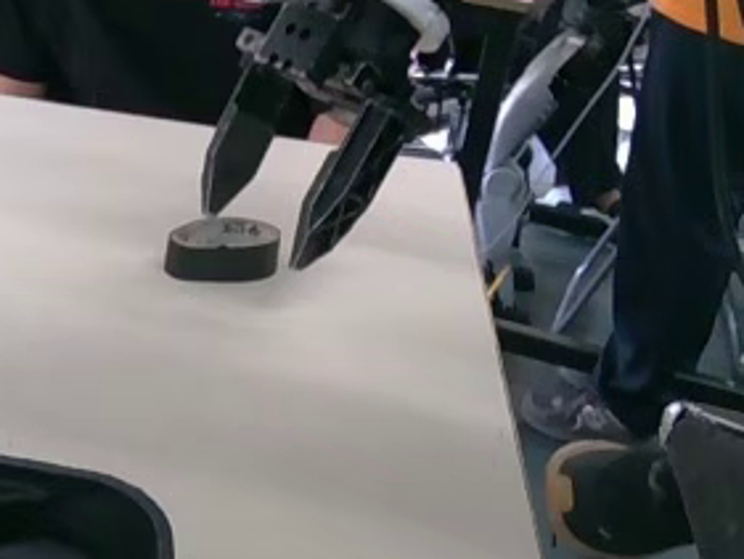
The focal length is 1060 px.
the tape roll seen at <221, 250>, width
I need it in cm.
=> 5.3
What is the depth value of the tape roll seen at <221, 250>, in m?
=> 0.484
